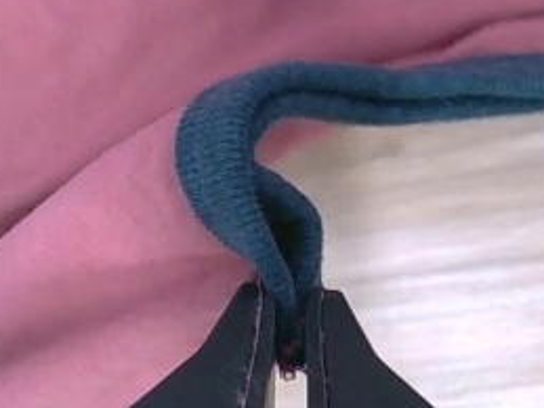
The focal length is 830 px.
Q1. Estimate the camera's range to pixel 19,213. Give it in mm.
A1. 240mm

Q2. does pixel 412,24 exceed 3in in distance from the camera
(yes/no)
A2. yes

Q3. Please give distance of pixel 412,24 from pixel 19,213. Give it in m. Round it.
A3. 0.12m

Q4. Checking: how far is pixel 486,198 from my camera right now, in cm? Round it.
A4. 21cm

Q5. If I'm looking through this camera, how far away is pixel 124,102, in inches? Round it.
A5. 9in

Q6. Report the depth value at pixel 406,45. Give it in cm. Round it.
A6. 20cm

